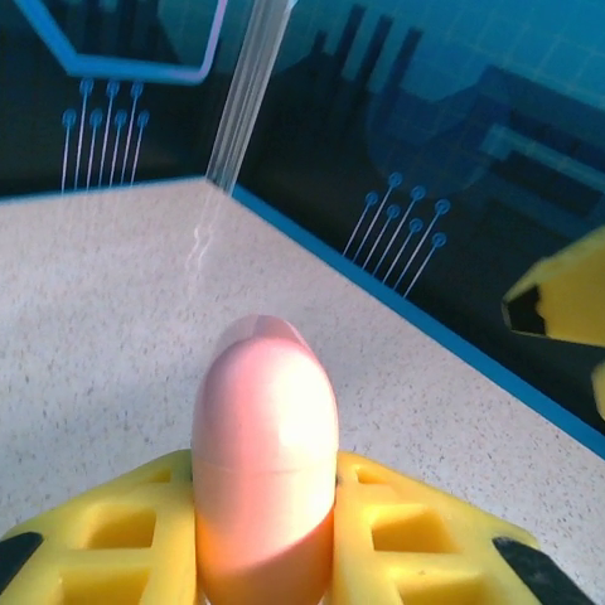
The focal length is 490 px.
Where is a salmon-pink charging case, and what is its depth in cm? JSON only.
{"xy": [265, 440], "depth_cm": 6.2}
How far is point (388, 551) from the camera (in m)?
0.07
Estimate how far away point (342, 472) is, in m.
0.08
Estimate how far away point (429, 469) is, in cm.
42.8
